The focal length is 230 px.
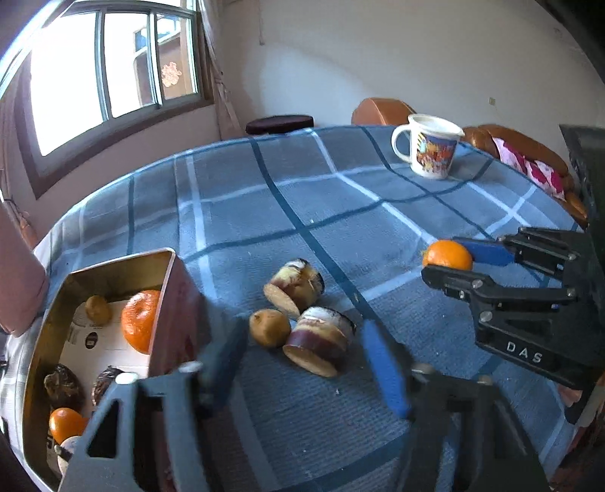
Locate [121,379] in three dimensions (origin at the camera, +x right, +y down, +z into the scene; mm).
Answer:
(-67, 43, 57)

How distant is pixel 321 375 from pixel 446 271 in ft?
0.333

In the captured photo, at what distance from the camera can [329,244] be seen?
219 mm

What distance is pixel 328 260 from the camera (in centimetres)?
20.3

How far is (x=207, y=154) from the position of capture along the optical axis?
30.5 centimetres

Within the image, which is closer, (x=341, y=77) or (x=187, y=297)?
(x=187, y=297)

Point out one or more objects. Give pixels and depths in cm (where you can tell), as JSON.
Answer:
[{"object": "metal tin", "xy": [166, 265]}, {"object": "small brown fruit", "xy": [269, 327], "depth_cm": 13.3}]

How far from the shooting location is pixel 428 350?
13.3 cm

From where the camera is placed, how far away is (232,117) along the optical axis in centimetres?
190.9

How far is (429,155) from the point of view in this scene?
1.023 feet

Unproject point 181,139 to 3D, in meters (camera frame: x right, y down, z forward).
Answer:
(-0.960, -0.947, 1.442)

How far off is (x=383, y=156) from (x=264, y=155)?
0.209 metres

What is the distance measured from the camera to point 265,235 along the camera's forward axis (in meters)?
0.231

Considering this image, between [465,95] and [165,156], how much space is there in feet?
9.417

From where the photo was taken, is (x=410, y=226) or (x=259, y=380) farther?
(x=410, y=226)

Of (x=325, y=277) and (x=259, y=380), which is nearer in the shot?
(x=259, y=380)

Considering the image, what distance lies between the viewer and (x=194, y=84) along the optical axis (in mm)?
1507

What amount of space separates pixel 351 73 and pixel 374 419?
251.9 cm
